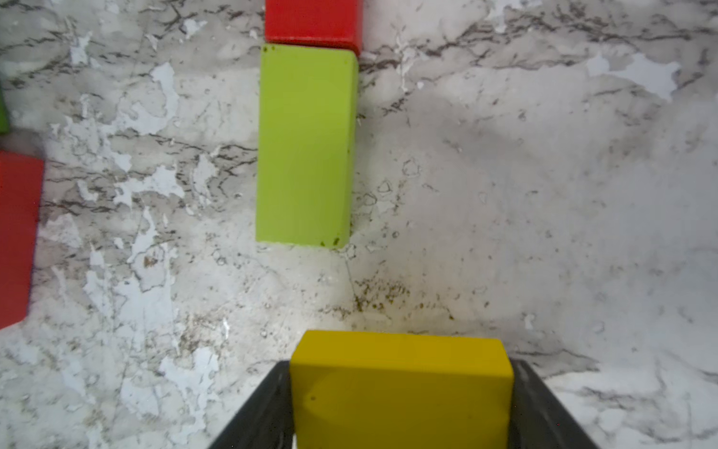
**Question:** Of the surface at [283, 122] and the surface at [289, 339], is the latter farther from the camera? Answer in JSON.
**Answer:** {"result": true}

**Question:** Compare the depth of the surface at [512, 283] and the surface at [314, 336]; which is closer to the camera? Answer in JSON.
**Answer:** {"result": "surface at [314, 336]"}

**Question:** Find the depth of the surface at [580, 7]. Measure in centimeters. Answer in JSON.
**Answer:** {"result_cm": 10.0}

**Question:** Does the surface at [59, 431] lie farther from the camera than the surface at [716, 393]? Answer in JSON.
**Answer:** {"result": true}

